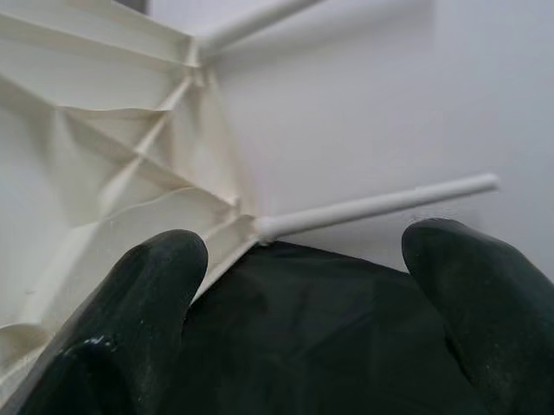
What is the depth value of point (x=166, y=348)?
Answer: Roughly 7.2 cm
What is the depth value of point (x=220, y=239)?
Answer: Roughly 48.3 cm
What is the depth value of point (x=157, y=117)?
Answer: Roughly 40.0 cm
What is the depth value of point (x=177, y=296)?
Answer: Roughly 7.7 cm
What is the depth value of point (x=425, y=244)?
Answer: Roughly 9.1 cm
